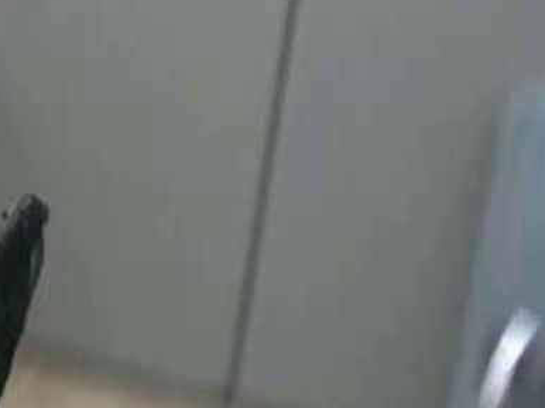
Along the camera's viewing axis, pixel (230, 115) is 1.20 metres out.
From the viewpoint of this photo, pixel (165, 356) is 1.25 metres away.
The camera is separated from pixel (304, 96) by 1.20 metres.
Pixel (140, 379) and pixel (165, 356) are 0.05 metres apart.
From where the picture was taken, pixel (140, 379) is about 1.23 metres away.
